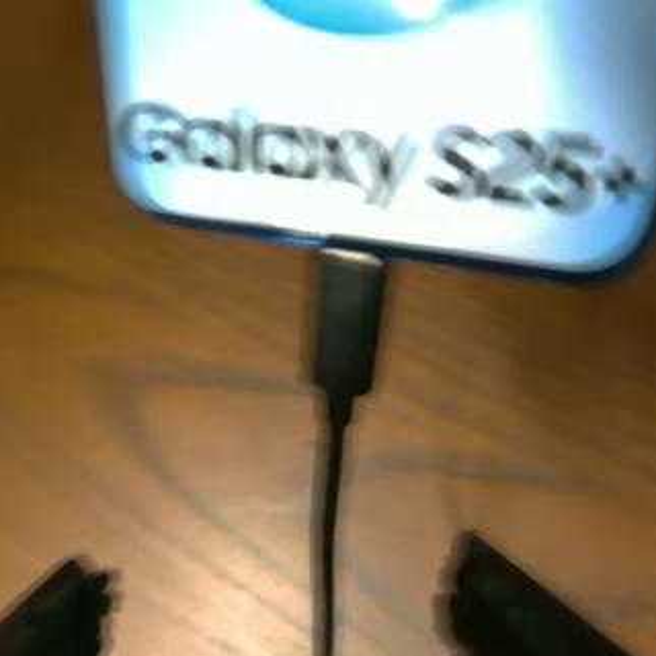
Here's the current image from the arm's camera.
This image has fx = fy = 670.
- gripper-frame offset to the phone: Right: 2.3 centimeters, up: 6.3 centimeters and forward: 1.7 centimeters.
